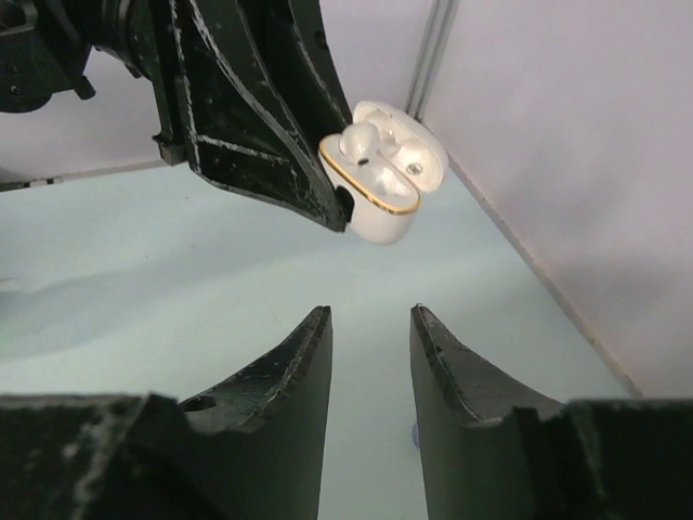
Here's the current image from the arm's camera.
The surface at <448, 458> or the surface at <362, 115>: which one is farther away from the camera? Answer in JSON.

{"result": "surface at <362, 115>"}

Depth of the surface at <151, 35> from the viewer in cm? A rough figure will do. Answer in JSON.

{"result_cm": 20}

Can you estimate how far the surface at <448, 458> is from the surface at <151, 35> in cm? A rough figure will do. Answer in JSON.

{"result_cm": 21}

